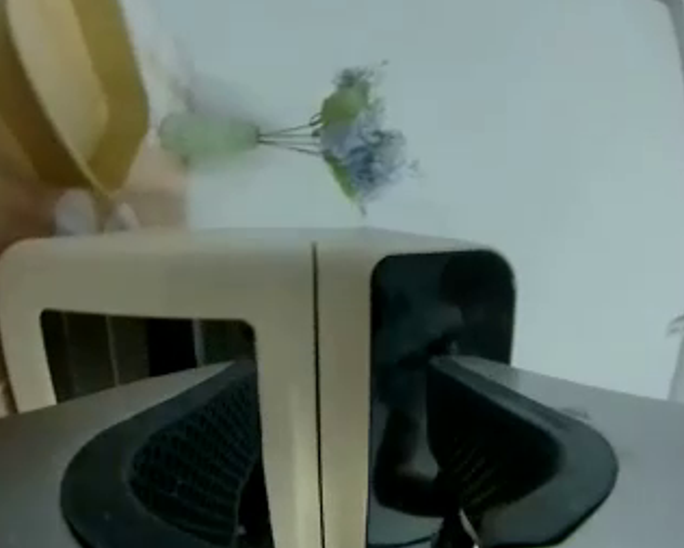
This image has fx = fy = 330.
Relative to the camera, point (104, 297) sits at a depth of 13.8 centimeters.
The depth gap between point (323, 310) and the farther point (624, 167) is 47.2 centimeters.
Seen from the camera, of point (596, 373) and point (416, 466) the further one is point (596, 373).
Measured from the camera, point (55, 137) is 13.4 centimeters away.
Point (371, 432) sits 15.6 centimeters from the camera.
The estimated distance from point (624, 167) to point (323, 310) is 87.0 centimeters.
